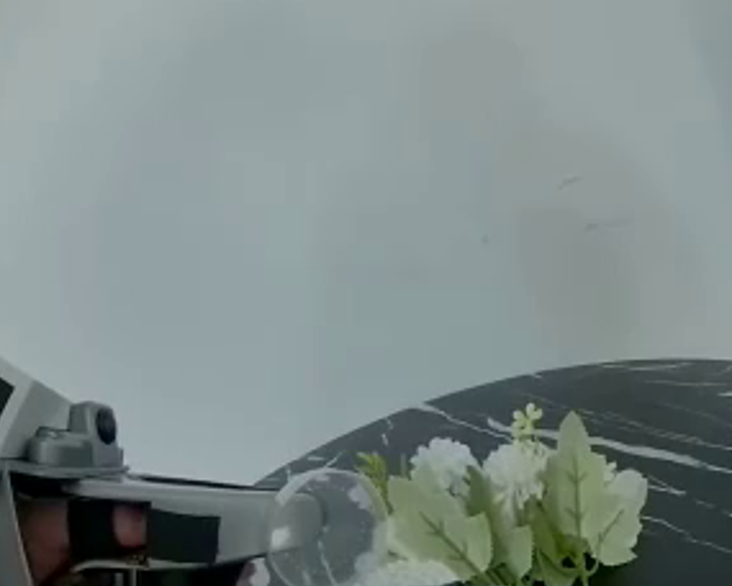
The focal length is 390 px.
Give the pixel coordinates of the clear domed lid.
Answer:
[324,533]

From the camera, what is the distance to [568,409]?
390 mm

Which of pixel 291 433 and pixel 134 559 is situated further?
pixel 291 433

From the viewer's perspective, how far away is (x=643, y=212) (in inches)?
20.05

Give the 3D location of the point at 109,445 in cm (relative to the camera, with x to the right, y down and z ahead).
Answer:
(-13.8, 7.0, 18.4)

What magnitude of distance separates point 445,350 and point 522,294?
15.5 centimetres

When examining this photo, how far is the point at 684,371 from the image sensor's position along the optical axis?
0.37 metres

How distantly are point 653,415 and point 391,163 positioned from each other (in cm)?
52.6

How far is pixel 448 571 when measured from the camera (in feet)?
0.43

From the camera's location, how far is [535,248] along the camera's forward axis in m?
0.57

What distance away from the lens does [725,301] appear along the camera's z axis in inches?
18.05

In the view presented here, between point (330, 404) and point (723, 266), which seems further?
point (330, 404)

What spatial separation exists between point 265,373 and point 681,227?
2.493ft

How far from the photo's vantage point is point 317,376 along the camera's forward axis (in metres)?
0.70

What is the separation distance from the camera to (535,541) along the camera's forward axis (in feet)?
0.54

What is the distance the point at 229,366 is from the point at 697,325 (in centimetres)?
84.2

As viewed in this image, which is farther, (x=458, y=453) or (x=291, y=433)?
(x=291, y=433)

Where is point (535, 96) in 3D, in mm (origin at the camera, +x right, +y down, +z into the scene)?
(241, -317, 563)
